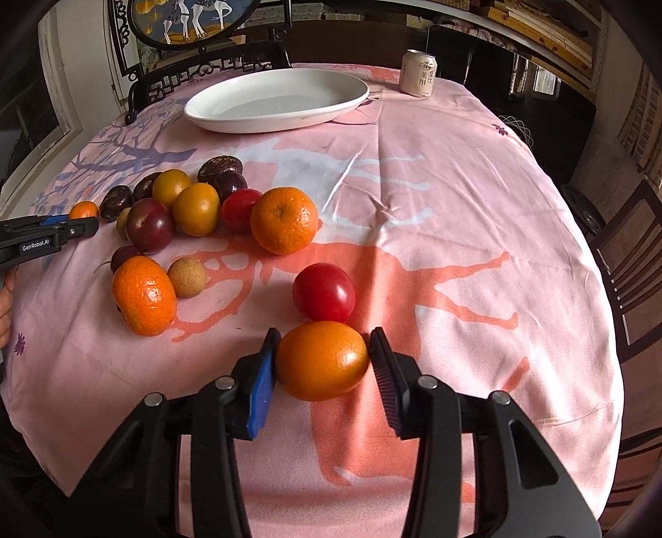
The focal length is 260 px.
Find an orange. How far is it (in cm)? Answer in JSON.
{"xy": [320, 357], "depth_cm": 9.6}
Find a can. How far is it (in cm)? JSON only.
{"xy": [417, 71], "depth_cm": 32.6}
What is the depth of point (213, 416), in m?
0.060
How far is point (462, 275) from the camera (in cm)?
15.1
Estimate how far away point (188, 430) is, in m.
0.062
